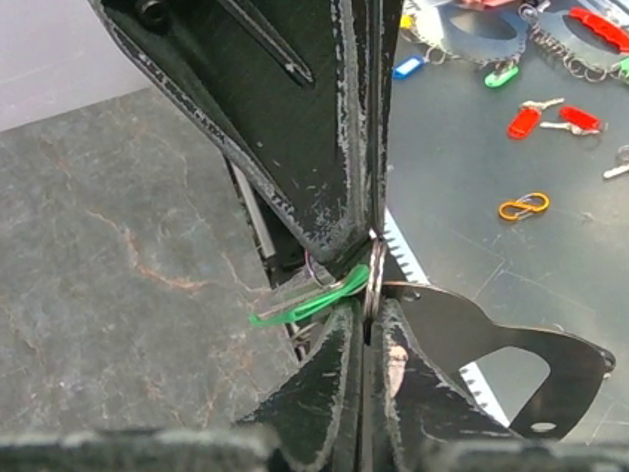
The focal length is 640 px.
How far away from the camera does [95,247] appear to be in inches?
26.17

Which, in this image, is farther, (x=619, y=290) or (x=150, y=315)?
(x=150, y=315)

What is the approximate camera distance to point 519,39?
0.779 meters

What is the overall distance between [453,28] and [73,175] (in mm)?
496

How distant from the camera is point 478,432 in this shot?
75 mm

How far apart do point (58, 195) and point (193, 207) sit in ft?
0.522

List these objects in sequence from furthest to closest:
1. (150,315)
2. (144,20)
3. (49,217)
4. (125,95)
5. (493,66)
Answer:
(125,95)
(493,66)
(49,217)
(150,315)
(144,20)

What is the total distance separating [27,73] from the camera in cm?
82.4

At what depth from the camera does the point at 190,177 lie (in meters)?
0.714

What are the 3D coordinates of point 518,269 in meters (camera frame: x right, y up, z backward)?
(0.185, -0.030, -0.566)

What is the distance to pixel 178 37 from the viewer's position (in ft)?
0.498

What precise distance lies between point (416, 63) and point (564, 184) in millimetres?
256

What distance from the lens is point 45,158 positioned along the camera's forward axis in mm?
771

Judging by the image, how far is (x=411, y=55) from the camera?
2.618 feet

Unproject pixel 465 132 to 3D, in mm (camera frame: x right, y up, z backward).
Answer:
(166, 114, -693)

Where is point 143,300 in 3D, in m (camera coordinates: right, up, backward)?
(-0.157, -0.060, -0.611)

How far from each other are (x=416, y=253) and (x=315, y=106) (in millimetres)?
478

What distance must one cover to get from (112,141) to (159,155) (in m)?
0.070

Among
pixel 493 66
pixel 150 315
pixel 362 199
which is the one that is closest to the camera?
pixel 362 199

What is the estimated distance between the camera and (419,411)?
3.28 inches

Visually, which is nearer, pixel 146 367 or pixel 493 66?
pixel 146 367

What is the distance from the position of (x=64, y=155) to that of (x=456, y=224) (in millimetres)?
462

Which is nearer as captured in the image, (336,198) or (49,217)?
(336,198)
